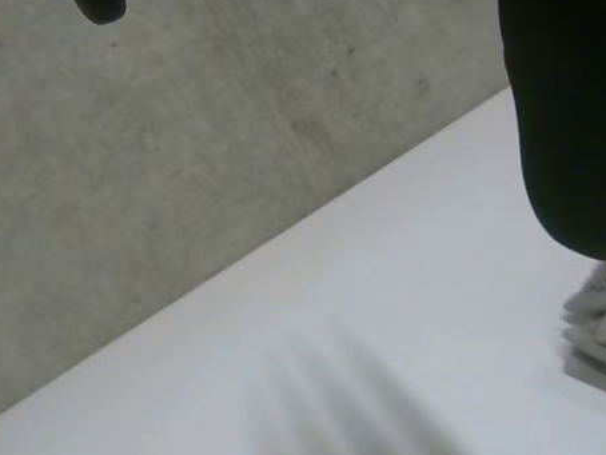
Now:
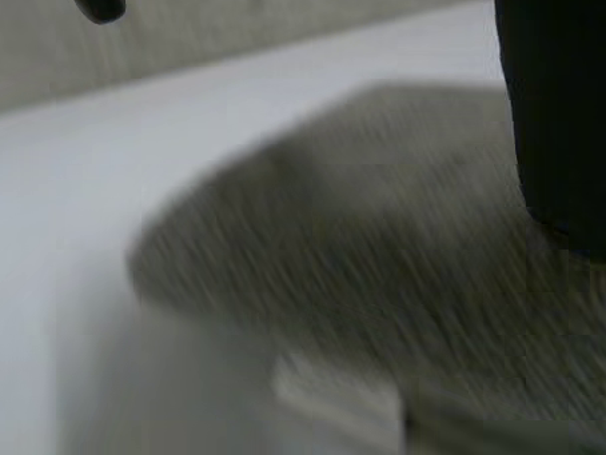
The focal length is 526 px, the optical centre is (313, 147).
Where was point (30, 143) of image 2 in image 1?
[287, 273]
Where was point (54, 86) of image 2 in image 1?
[282, 216]
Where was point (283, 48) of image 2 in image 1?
[459, 121]
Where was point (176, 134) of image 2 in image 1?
[409, 232]
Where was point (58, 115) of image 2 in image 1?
[296, 241]
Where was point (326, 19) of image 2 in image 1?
[487, 81]
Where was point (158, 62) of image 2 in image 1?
[357, 169]
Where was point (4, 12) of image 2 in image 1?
[233, 169]
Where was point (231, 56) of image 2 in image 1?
[415, 143]
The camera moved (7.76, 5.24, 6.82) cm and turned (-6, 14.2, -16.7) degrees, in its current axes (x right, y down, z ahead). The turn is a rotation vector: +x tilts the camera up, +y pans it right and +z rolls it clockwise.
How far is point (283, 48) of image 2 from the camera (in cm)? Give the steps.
Same point in image 1: (459, 121)
Lens distortion: small
Without the rotation = (459, 121) rotated by (6, -14.2, 16.7) degrees = (336, 91)
Disparity in x = 336 - 283 = 53 px
Pixels from centre = 336 - 313 = 23 px
Depth = (focal length × move right - pixels from centre × move ahead) / disparity = (526 × 7.76 - 23 × 6.82) / 53 = (4081.76 - 156.86) / 53 = 3924.9 / 53 = 74.1 cm
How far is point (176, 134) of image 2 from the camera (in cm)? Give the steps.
Same point in image 1: (409, 232)
Lens distortion: small
Without the rotation = (409, 232) rotated by (6, -14.2, 16.7) degrees = (259, 181)
Disparity in x = 259 - 176 = 83 px
Pixels from centre = 259 - 313 = -54 px
Depth = (focal length × move right - pixels from centre × move ahead) / disparity = (526 × 7.76 - (-54) × 6.82) / 83 = (4081.76 - (-368.28)) / 83 = 4450.04 / 83 = 53.6 cm
